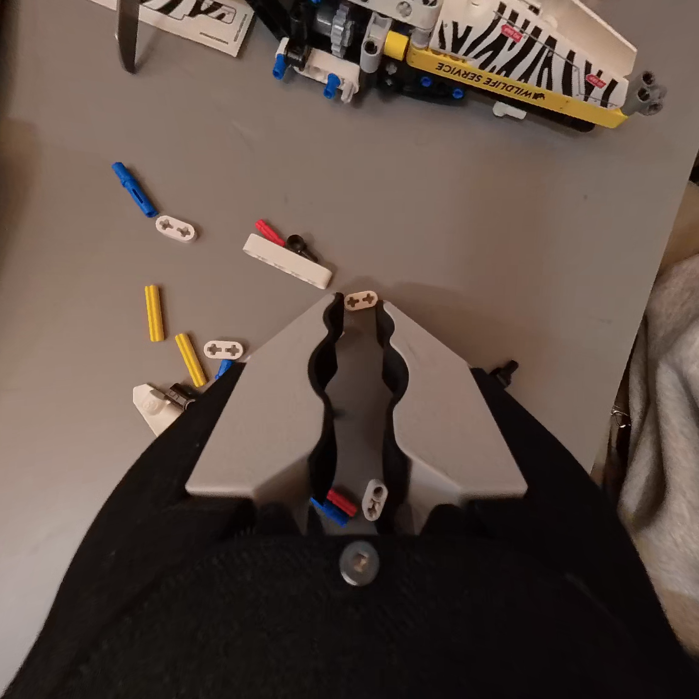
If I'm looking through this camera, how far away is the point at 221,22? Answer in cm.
Roughly 15.0 cm from the viewpoint.

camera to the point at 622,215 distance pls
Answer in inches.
Estimated at 7.0 in.

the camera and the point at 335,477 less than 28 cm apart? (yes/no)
Yes

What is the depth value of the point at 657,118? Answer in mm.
The depth is 182 mm.

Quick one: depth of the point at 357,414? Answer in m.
Estimated at 0.154 m.

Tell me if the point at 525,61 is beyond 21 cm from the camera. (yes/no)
No

